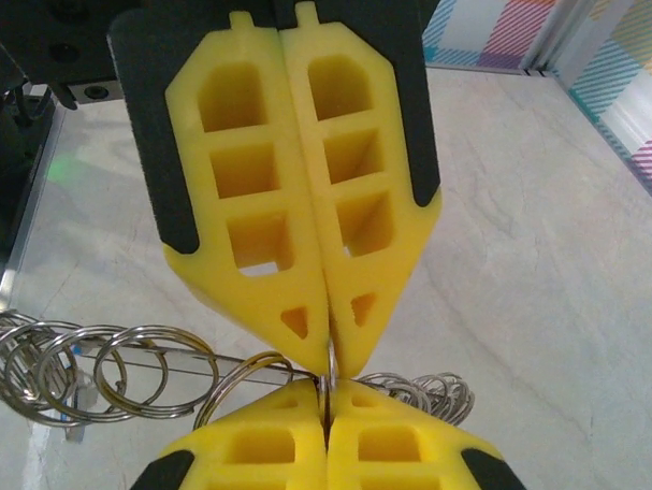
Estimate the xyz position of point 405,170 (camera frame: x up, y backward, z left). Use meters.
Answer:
(0.013, -0.076, -0.014)

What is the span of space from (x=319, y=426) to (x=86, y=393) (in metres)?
0.278

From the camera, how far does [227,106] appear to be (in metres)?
0.072

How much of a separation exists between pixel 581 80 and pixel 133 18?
81.1 centimetres

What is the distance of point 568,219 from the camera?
0.490 metres

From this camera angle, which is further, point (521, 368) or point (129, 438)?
point (521, 368)

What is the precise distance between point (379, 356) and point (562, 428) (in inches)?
6.11

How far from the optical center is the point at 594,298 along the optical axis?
1.394 ft

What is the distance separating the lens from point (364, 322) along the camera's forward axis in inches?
3.01

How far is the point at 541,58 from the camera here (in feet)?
2.468

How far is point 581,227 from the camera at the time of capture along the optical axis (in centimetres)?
48.7

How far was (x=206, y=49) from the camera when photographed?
65 millimetres

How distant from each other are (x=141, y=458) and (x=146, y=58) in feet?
0.922

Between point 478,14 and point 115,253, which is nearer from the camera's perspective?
point 115,253

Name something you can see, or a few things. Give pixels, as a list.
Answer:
- keyring (331,363)

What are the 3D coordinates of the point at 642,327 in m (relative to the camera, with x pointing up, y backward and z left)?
(-0.081, -0.414, -0.311)

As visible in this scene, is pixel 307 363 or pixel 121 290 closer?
pixel 307 363

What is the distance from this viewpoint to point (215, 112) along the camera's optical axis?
7.1cm
